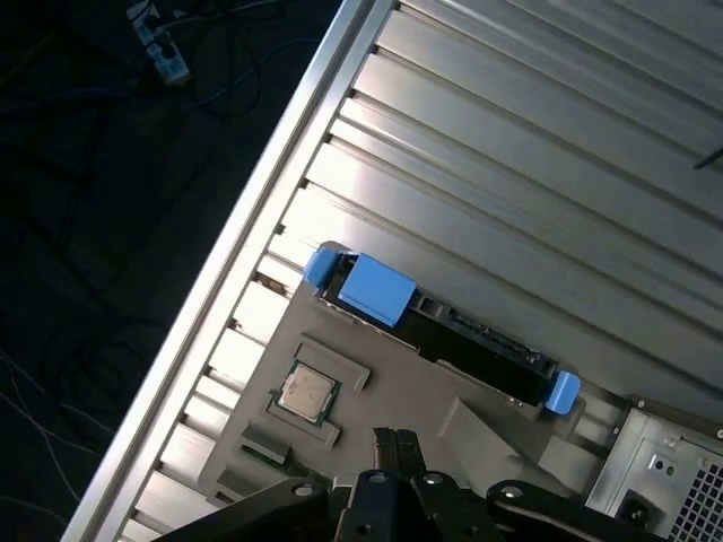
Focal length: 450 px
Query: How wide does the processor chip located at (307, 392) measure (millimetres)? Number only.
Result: 37
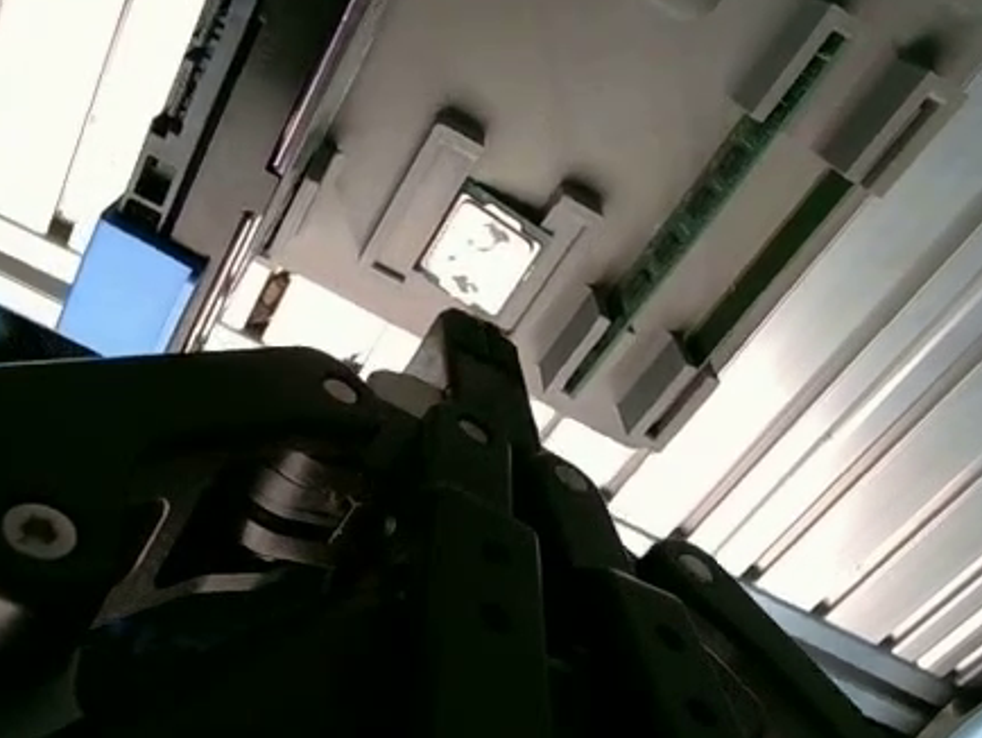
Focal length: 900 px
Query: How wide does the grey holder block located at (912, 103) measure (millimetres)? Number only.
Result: 25
